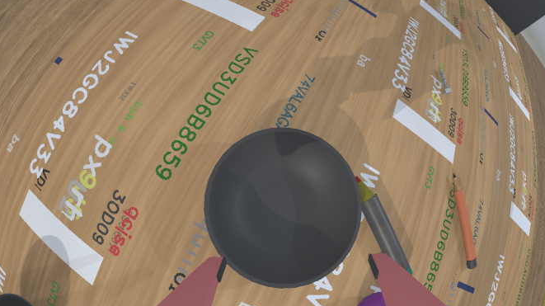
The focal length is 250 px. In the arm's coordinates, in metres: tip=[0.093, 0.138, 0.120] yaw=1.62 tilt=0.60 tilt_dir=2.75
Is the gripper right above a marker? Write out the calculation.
Marker: at (381, 226)
Where the gripper would land if lowered straight down: (270, 247)
Gap right in the image ≈ 0.090 m
Gap up in the image ≈ 0.012 m
Image right, in the arm's axes = (cos(yaw), sin(yaw)) = (cos(1.62), sin(1.62)) = (-0.049, 0.999)
Image up, in the arm's axes = (-sin(yaw), cos(yaw)) = (-0.999, -0.049)
Move = gap right × image right + gap up × image up = 0.090 × (-0.049, 0.999) + 0.012 × (-0.999, -0.049) = (-0.016, 0.089) m
New position = tip + move = (0.093, 0.138) + (-0.016, 0.089) = (0.077, 0.227) m
Length of the move = √((-0.016)² + 0.089²) = 0.090 m
Lined up (within 0.02 m)? 0.090 ≥ 0.02, so no
